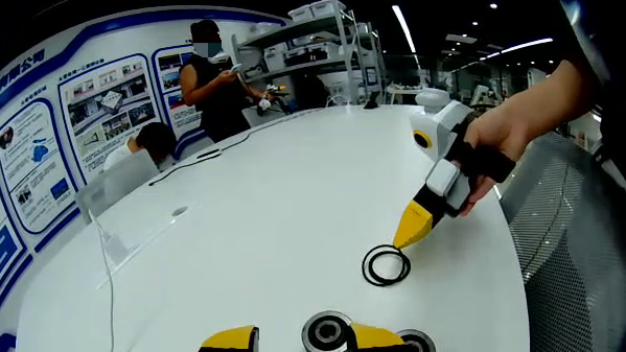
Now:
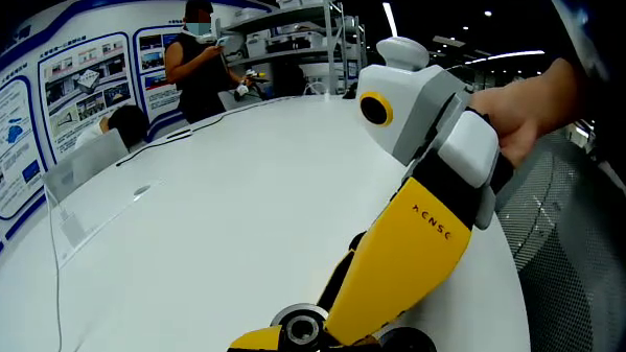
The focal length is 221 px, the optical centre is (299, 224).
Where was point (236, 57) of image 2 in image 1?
[256, 72]
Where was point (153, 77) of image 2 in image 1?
[176, 96]
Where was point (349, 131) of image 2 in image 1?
[371, 146]
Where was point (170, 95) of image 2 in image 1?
[194, 113]
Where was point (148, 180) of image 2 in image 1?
[185, 201]
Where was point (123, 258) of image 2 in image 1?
[170, 275]
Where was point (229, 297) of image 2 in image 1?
[269, 306]
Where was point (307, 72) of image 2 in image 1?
[327, 82]
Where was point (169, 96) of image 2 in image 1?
[193, 114]
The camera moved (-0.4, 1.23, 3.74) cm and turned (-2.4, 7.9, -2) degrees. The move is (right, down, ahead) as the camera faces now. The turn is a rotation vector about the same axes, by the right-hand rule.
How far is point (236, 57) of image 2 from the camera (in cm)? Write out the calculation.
In image 1: (256, 72)
Lens distortion: too large to triangulate
Depth by eye ≈ 212.2 cm
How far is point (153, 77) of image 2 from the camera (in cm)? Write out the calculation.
In image 1: (176, 96)
Lens distortion: too large to triangulate
Depth by eye ≈ 146.1 cm
